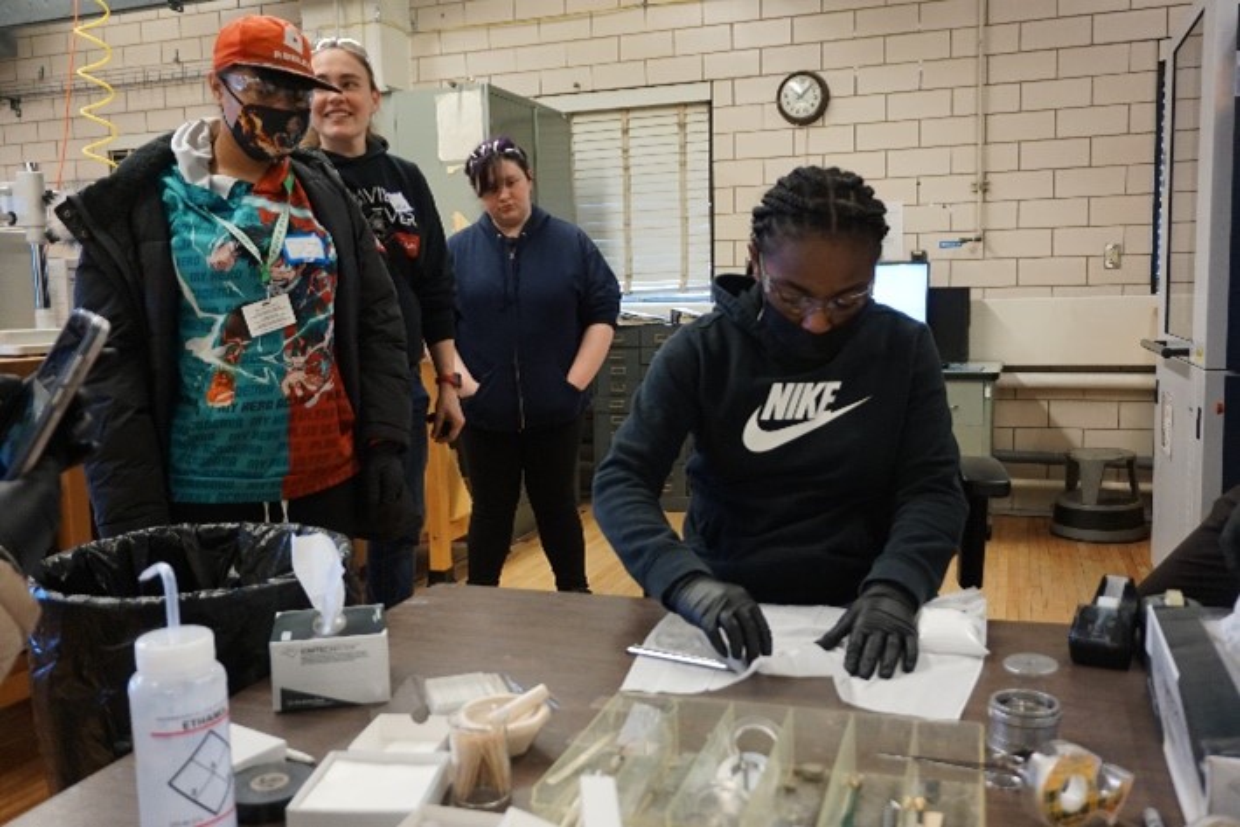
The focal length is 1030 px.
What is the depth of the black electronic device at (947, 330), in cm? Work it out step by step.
Endpoints: (947, 286), (947, 364)
Physical span ~ 35.3 cm
Apparent span = 364 - 286 = 78 px
Depth = focal length * physical span / apparent span = 1030 * 35.3 / 78 = 466.1 cm
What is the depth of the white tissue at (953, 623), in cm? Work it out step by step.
Endpoints: (918, 623), (987, 623)
Physical span ~ 7.8 cm
Apparent span = 987 - 918 = 69 px
Depth = focal length * physical span / apparent span = 1030 * 7.8 / 69 = 116.4 cm
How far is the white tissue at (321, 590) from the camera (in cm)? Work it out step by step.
Endpoints: (310, 533), (333, 635)
Physical span ~ 10.9 cm
Apparent span = sqrt((333 - 310)**2 + (635 - 533)**2) = 105 px
Depth = focal length * physical span / apparent span = 1030 * 10.9 / 105 = 106.9 cm
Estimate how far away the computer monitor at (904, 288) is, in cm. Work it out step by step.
Endpoints: (922, 261), (922, 323)
Physical span ~ 27.2 cm
Apparent span = 323 - 261 = 62 px
Depth = focal length * physical span / apparent span = 1030 * 27.2 / 62 = 451.9 cm
